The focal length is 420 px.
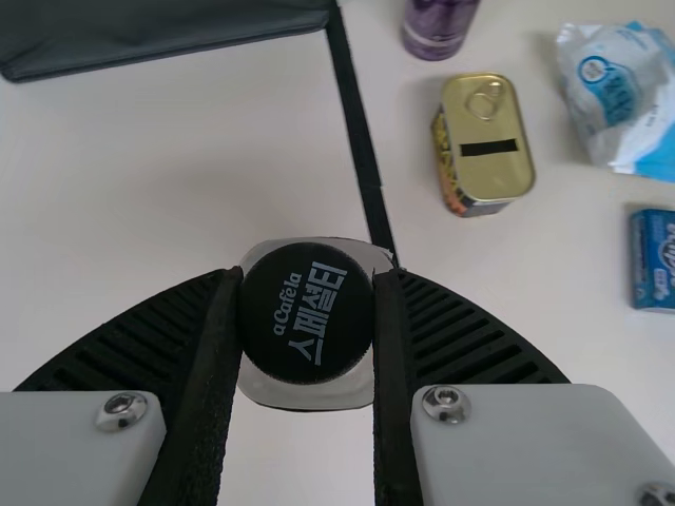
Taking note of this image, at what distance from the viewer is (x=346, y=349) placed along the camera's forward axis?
10.6 centimetres

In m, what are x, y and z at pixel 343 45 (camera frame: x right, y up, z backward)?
(0.004, 0.184, -0.366)

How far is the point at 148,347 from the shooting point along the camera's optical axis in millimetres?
85

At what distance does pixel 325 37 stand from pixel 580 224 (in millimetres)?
270

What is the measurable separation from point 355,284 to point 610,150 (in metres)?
0.28

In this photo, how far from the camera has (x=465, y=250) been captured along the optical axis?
0.33m

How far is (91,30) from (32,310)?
0.23 metres

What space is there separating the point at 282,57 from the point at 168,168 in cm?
13.9

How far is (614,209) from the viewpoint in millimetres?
334

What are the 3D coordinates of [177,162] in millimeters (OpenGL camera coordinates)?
(-134, 75, -345)

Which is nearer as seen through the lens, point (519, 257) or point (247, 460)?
point (247, 460)

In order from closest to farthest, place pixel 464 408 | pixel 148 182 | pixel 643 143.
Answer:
pixel 464 408 → pixel 643 143 → pixel 148 182

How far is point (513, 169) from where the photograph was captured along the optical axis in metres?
0.29

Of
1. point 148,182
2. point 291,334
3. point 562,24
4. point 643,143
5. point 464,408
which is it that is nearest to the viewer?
point 464,408

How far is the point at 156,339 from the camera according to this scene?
0.09 metres

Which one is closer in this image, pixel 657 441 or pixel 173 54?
pixel 657 441

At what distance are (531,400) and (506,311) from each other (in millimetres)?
273

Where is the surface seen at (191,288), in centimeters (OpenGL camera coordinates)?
(-3.8, -0.9, -10.6)

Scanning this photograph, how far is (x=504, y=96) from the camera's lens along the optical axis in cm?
30.5

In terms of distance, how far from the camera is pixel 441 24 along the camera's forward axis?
1.058 feet

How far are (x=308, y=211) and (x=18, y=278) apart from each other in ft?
0.78

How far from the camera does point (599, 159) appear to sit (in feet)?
1.00
